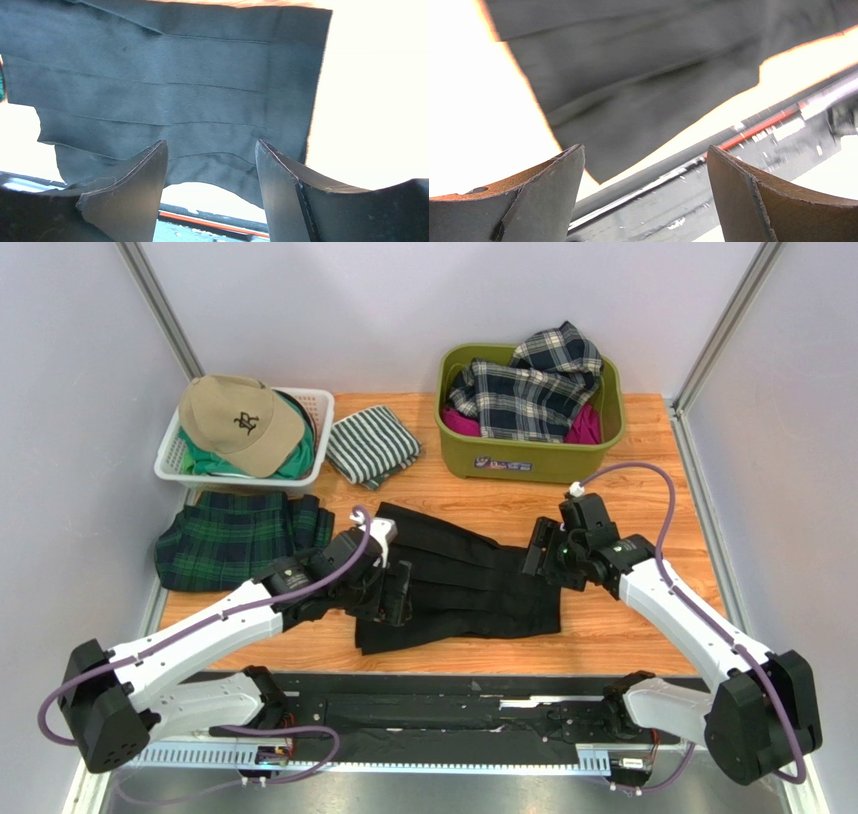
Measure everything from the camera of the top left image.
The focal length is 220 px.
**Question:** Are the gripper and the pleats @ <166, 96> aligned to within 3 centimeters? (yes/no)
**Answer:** No.

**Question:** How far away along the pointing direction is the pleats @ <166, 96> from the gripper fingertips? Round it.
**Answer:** About 10 centimeters along the axis.

